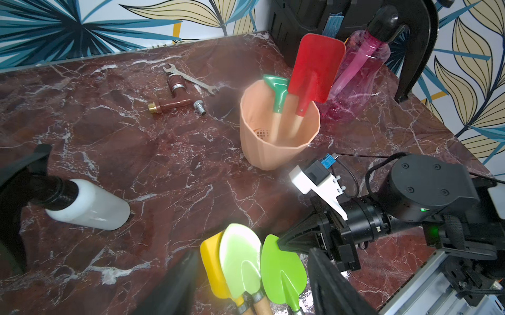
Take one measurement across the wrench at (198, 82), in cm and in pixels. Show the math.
True span ≈ 13.0 cm
Edges: (169, 68), (216, 91)
Span in pixels = √((216 − 169)² + (91 − 68)²) = 52 px
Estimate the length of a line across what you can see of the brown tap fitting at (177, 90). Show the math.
True span ≈ 7.0 cm
Edges: (176, 107), (178, 74)
Span in pixels = √((178 − 176)² + (107 − 74)²) = 33 px
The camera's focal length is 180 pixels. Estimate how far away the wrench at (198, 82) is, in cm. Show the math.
Depth = focal length × true span / span in pixels = 180 × 13.0 / 52 = 45.0 cm
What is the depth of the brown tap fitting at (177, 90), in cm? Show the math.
Depth = focal length × true span / span in pixels = 180 × 7.0 / 33 = 38.2 cm
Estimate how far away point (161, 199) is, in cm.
32.1
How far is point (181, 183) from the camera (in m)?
0.339
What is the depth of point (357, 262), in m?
0.232
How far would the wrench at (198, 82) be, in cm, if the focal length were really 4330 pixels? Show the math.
Depth = focal length × true span / span in pixels = 4330 × 13.0 / 52 = 1082.5 cm
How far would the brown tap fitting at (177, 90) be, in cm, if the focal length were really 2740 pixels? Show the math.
Depth = focal length × true span / span in pixels = 2740 × 7.0 / 33 = 581.2 cm
